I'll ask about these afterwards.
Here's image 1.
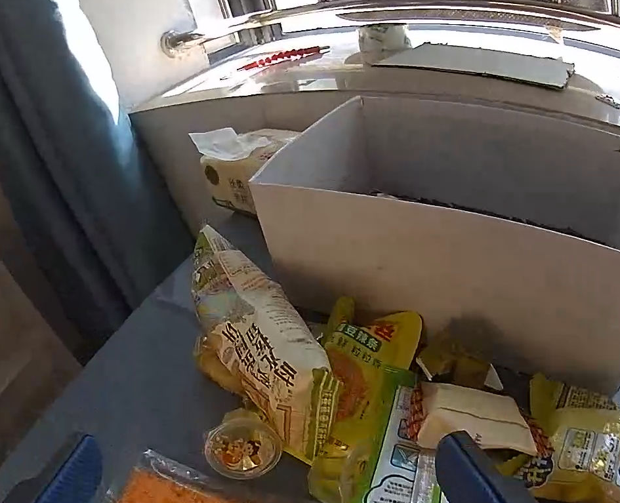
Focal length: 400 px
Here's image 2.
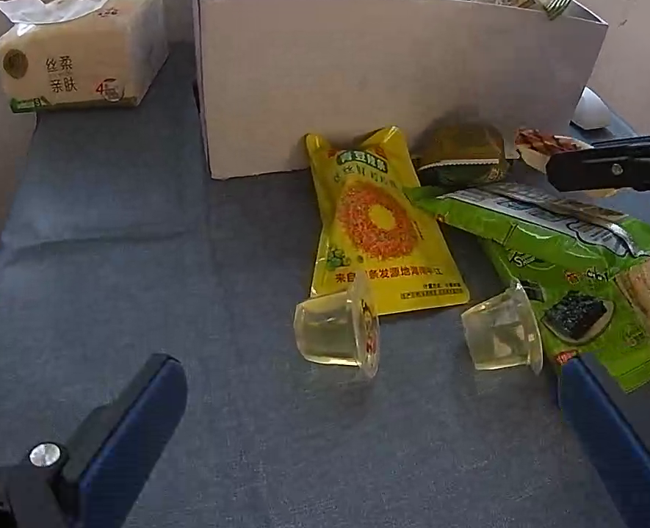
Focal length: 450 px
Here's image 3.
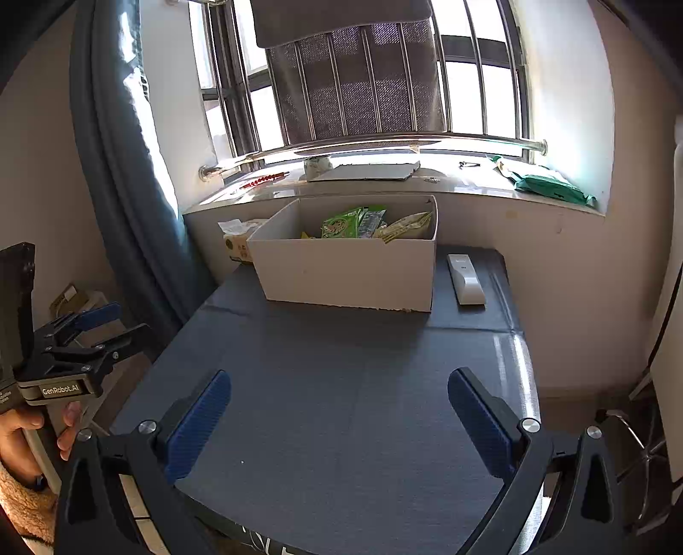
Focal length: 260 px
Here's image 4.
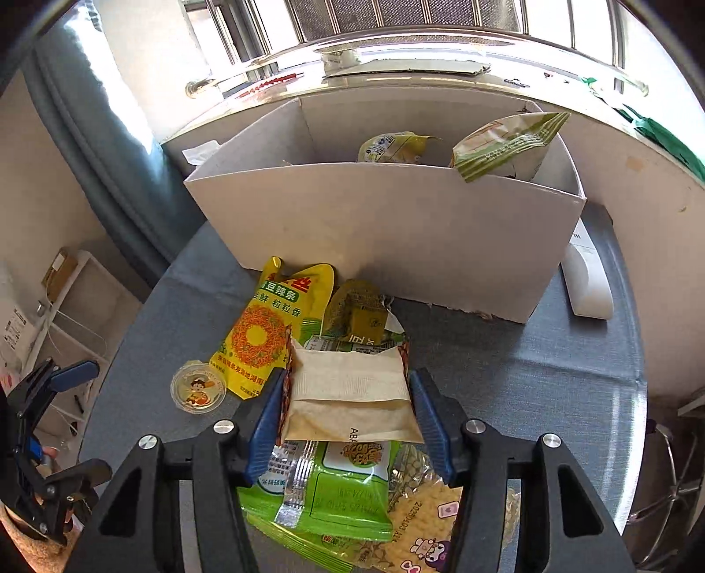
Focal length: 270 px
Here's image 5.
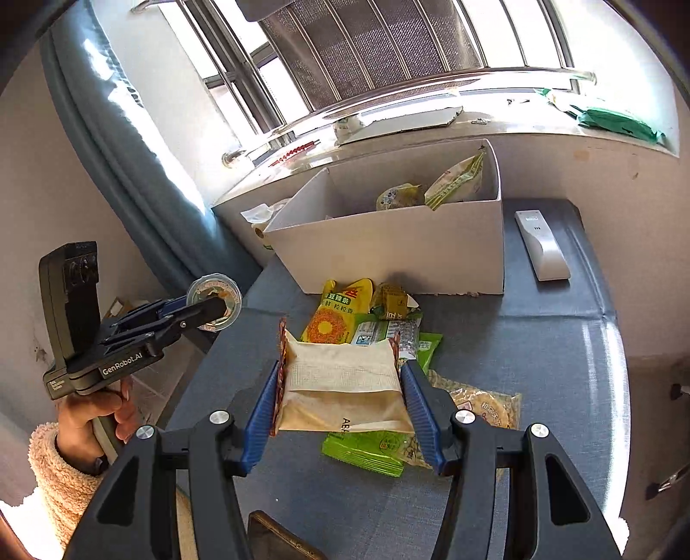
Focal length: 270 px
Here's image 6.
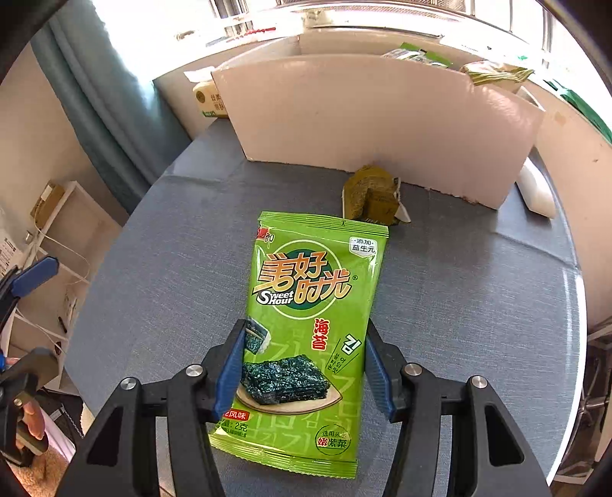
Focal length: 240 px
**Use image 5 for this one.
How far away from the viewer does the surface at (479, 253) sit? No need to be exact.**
23 cm

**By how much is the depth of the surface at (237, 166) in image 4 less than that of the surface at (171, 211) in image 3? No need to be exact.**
38 cm

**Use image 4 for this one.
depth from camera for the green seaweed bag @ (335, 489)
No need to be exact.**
10 cm

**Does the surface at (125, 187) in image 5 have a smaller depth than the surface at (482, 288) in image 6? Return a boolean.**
false

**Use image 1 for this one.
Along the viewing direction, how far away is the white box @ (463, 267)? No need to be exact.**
23 cm

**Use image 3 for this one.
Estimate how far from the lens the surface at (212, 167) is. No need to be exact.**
83 cm

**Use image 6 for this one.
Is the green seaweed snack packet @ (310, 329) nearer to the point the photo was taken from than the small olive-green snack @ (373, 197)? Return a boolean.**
true

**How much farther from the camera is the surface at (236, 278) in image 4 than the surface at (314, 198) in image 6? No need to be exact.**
7 cm

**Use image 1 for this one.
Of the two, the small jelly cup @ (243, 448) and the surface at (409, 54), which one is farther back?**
the surface at (409, 54)

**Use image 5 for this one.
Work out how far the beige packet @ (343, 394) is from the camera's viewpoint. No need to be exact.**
11 cm

